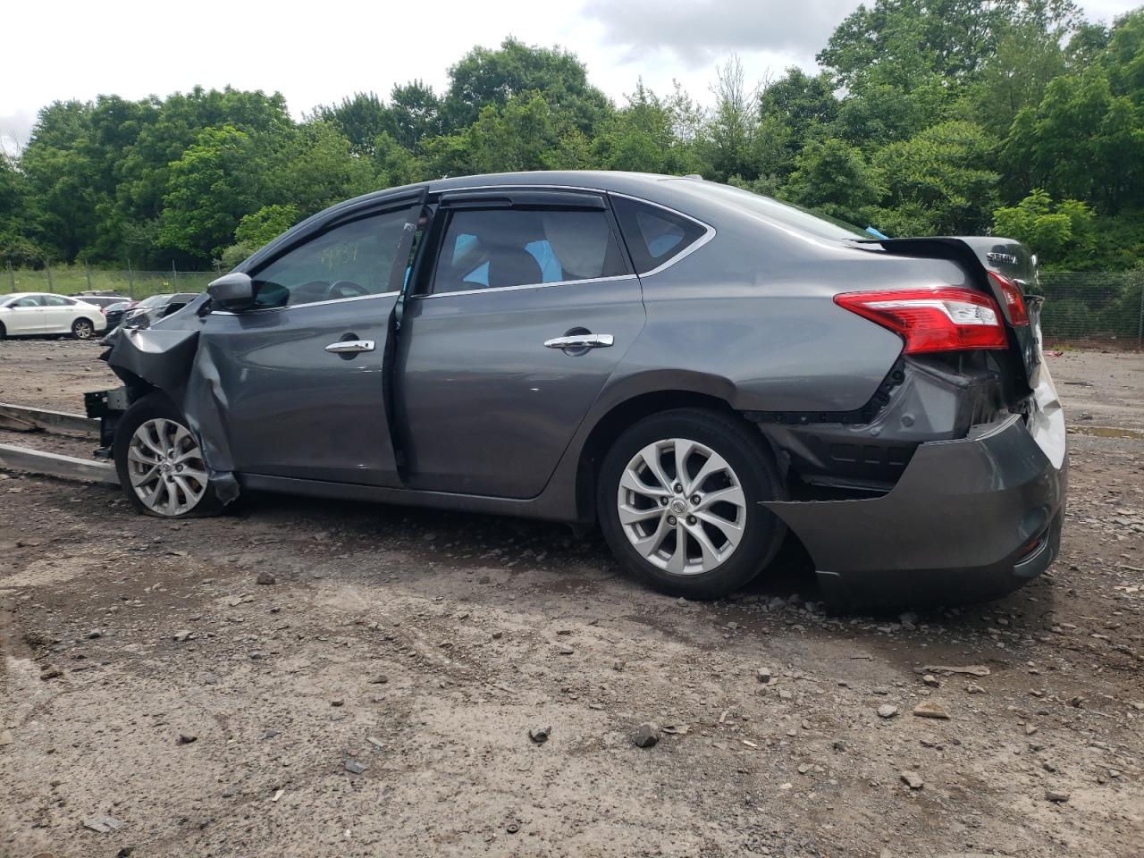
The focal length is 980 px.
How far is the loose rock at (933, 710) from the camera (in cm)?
281.4
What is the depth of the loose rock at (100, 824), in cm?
231.2
